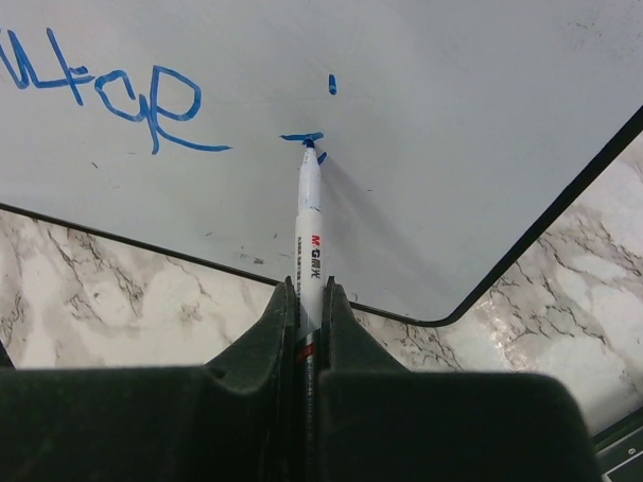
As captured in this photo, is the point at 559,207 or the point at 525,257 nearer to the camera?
the point at 559,207

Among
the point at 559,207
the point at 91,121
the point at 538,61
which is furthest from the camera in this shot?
the point at 91,121

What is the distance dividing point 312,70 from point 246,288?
165 mm

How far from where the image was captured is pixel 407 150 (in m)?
0.154

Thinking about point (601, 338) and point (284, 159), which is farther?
point (601, 338)

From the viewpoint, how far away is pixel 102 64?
0.508ft

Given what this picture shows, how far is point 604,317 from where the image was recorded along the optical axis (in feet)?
0.758

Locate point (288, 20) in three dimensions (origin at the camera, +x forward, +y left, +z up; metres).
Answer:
(0.127, 0.010, 0.068)

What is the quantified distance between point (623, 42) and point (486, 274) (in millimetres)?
113

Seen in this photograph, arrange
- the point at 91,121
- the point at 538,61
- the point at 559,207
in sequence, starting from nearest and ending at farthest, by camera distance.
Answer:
the point at 538,61
the point at 559,207
the point at 91,121

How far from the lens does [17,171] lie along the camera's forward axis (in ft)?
0.716

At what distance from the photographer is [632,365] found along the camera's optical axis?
228 millimetres

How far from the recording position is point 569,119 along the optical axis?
13.0cm

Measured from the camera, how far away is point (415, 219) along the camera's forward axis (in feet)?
0.592

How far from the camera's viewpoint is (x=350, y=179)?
0.561ft

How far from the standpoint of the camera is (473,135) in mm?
142

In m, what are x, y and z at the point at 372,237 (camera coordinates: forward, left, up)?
(0.196, -0.024, 0.002)

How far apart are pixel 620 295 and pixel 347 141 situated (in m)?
0.188

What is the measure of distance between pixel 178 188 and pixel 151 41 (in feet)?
0.234

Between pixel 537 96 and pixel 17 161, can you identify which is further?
pixel 17 161

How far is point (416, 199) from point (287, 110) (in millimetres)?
63

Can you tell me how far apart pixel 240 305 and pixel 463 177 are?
17.0 cm

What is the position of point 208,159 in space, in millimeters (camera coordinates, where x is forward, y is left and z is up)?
(180, 49, 35)
